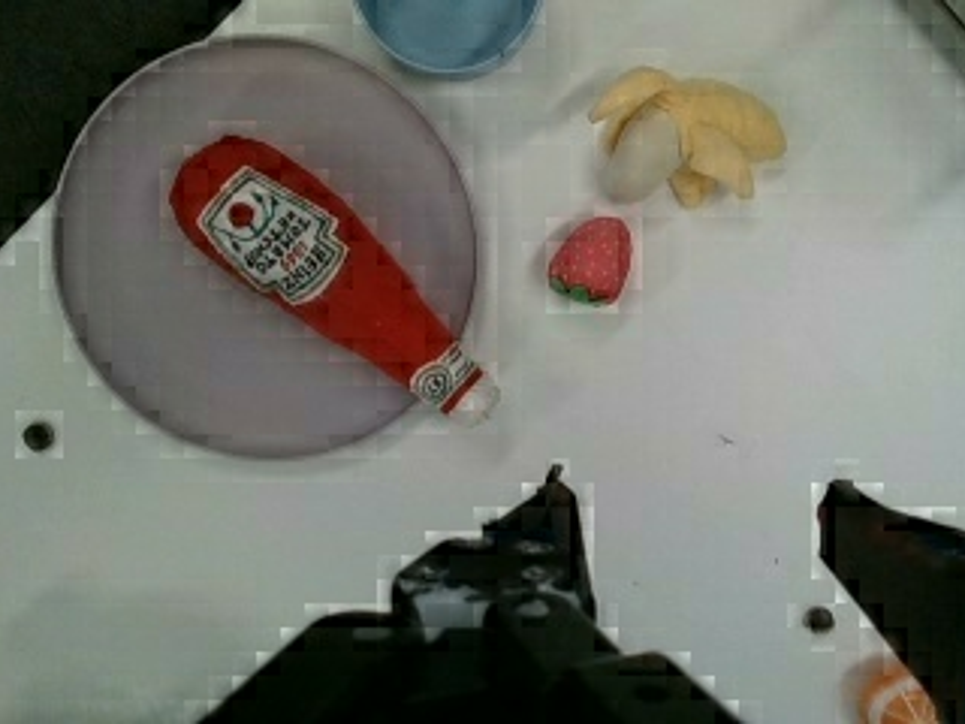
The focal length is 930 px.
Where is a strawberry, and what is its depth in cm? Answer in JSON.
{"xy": [592, 260], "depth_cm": 54.7}
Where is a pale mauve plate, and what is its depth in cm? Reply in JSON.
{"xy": [155, 348], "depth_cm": 54.9}
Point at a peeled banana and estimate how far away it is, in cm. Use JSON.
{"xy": [692, 137], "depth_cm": 54.8}
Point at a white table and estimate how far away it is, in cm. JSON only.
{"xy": [713, 348], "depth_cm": 57.1}
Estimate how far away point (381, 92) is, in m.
0.55
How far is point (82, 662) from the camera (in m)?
0.56
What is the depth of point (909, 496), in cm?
56.8
